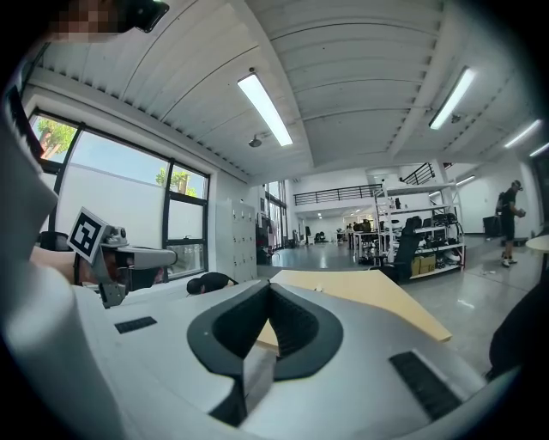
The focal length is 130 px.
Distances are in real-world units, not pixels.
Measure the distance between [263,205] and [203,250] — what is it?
2.43m

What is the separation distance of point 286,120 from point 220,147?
4.291ft

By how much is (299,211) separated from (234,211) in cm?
327.7

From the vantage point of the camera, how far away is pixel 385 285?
66.8cm

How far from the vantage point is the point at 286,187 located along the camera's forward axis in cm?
504.4

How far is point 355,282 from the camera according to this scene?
843 millimetres

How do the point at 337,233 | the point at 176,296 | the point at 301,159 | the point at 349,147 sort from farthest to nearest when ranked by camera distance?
the point at 337,233 → the point at 301,159 → the point at 349,147 → the point at 176,296

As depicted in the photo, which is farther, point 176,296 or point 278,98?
point 176,296

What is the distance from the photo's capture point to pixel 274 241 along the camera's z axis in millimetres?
4371

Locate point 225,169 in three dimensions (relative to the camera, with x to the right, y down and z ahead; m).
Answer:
(-1.045, -1.080, 2.643)

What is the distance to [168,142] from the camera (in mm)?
1525

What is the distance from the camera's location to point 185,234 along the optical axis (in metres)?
2.09

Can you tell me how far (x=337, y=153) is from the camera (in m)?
2.47

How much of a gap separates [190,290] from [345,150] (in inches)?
138.50

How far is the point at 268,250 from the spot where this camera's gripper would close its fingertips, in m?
3.82

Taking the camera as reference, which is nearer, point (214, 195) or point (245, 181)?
point (214, 195)

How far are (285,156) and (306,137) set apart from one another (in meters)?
0.86

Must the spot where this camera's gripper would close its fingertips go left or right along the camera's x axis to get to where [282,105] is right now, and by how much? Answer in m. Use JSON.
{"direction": "right", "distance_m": 0.135}

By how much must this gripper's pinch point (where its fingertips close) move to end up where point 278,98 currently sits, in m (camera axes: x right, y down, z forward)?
(0.075, -1.551, 1.158)

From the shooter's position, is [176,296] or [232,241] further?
[232,241]

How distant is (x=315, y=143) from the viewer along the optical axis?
2181mm

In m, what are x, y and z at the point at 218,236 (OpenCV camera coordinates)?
(-1.051, 0.340, 2.374)

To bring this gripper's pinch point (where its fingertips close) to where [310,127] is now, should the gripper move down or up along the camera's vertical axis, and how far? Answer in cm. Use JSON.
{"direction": "up", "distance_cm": 153.1}

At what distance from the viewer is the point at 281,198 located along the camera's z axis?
505.6cm

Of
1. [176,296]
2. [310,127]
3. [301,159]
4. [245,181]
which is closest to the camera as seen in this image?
[176,296]

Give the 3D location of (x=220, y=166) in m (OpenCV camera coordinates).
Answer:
(-1.106, -1.105, 2.493)

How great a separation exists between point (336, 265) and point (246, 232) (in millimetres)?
2188
